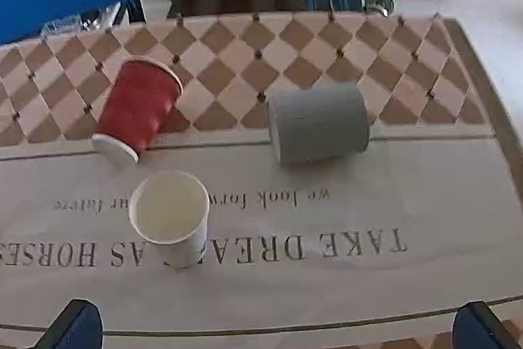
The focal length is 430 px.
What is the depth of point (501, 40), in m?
1.82
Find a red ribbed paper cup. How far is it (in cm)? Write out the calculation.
Location: (147, 89)
Edge pixels: (111, 159), (159, 62)
Apparent span = sqrt((159 - 111)**2 + (159 - 62)**2) = 108 px
Real span ~ 12.9 cm
Depth = focal length * real span / apparent span = 430 * 12.9 / 108 = 51.4 cm
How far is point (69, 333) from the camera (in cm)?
9.5
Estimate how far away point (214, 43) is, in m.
0.62
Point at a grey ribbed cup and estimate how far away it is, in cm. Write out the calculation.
Location: (319, 123)
Edge pixels: (270, 133), (366, 113)
Apparent span = sqrt((366 - 270)**2 + (133 - 113)**2) = 98 px
Real span ~ 10.8 cm
Depth = focal length * real span / apparent span = 430 * 10.8 / 98 = 47.4 cm
